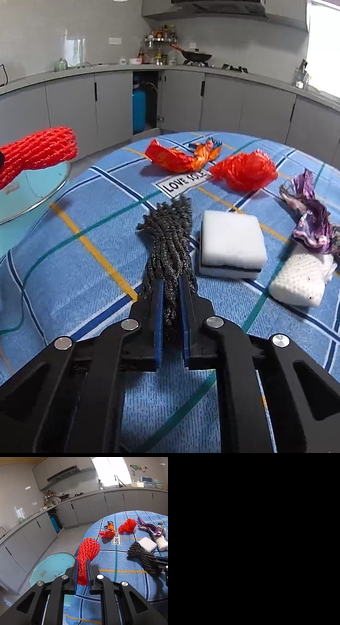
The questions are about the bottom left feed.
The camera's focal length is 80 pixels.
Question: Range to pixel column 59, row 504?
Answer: It's about 1.89m away.

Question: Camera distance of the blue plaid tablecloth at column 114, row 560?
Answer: It's roughly 0.21m from the lens.

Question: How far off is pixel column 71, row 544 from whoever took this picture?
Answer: Depth: 1.55m.

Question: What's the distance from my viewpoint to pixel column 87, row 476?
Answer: 1.75m.

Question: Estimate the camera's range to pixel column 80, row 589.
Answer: Close to 0.19m.

